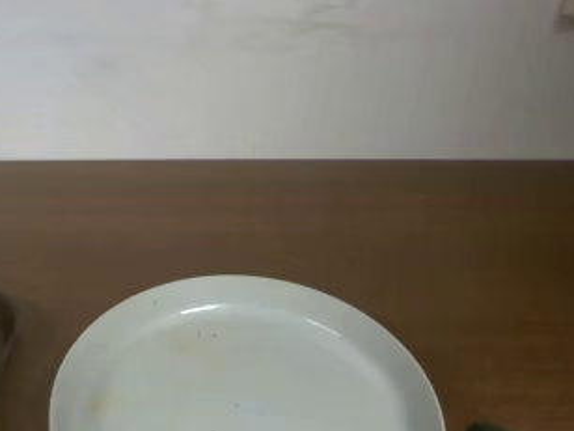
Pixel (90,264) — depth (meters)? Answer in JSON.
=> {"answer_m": 0.434}
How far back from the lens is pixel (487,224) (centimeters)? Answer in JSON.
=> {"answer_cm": 54.2}
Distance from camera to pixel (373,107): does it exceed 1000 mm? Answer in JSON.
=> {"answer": false}
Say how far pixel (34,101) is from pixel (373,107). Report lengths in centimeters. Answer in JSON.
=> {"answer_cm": 33.5}
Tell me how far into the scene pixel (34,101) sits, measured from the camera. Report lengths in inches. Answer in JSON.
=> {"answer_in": 22.3}
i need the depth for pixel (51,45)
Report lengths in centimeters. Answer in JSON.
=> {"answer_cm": 54.4}
